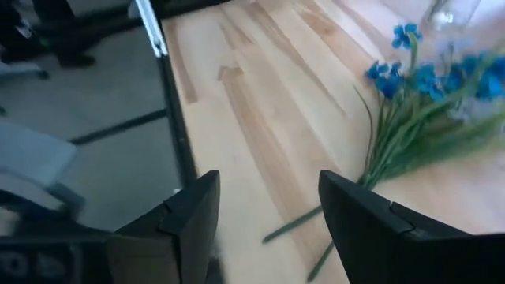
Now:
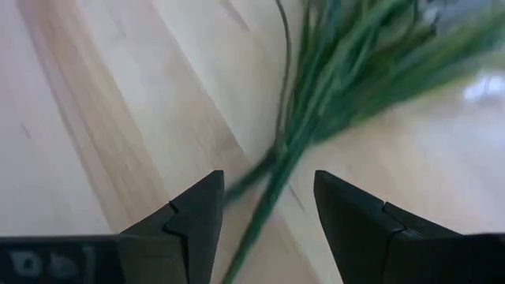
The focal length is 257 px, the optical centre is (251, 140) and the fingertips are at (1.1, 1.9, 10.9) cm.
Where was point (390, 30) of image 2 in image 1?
[431, 123]
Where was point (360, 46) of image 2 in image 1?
[412, 130]
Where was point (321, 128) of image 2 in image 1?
[388, 169]
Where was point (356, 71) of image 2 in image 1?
[409, 142]
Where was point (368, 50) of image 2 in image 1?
[417, 132]
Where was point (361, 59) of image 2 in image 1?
[413, 137]
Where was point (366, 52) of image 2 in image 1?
[416, 133]
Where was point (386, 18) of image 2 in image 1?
[428, 116]
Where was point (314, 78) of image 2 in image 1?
[385, 144]
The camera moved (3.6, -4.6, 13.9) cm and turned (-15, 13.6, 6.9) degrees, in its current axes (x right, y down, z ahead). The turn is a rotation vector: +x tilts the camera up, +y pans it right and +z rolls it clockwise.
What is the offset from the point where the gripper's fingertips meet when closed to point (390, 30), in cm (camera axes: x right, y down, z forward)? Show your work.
Same point in image 1: (431, 123)
Lens distortion: small, but the parallax is too slight for a reliable depth
Depth ~ 15.6 cm
Right of the camera ~ 8.6 cm
Down from the camera ~ -6.8 cm
Offset = (right, down, depth) - fingertips = (8.6, -6.8, 15.6) - (1.1, 1.9, 10.9) = (7.5, -8.7, 4.7) cm
Between the fingers? no
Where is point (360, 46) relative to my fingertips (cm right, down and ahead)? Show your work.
Same point in image 1: (412, 130)
Lens distortion: small, but the parallax is too slight for a reliable depth
Depth ~ 15.4 cm
Right of the camera = (x - centre x) * depth / focal length = (360 - 251) * 15.4 / 257 = 6.5 cm
Down from the camera = (y - centre y) * depth / focal length = (46 - 140) * 15.4 / 257 = -5.6 cm
Offset = (right, down, depth) - fingertips = (6.5, -5.6, 15.4) - (1.1, 1.9, 10.9) = (5.4, -7.5, 4.5) cm
Between the fingers? no
